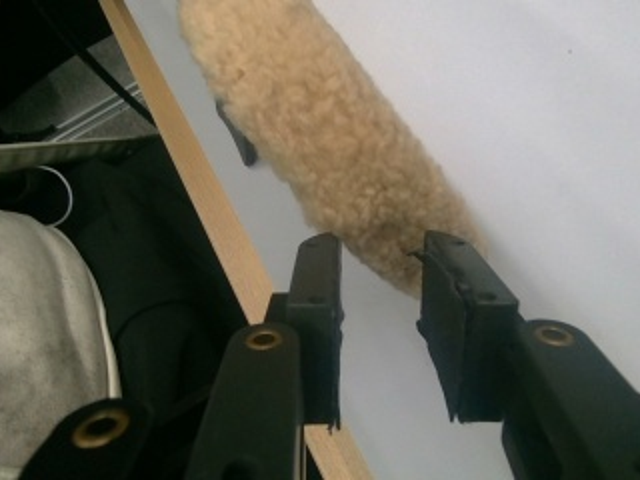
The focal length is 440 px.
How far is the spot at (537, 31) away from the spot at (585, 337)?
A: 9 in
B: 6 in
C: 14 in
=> A
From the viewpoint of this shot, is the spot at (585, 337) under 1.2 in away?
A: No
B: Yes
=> A
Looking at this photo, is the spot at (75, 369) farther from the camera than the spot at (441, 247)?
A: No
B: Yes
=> B
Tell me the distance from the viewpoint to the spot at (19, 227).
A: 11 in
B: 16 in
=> A
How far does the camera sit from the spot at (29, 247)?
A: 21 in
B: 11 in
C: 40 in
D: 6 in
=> B
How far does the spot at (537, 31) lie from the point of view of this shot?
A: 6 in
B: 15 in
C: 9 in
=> C
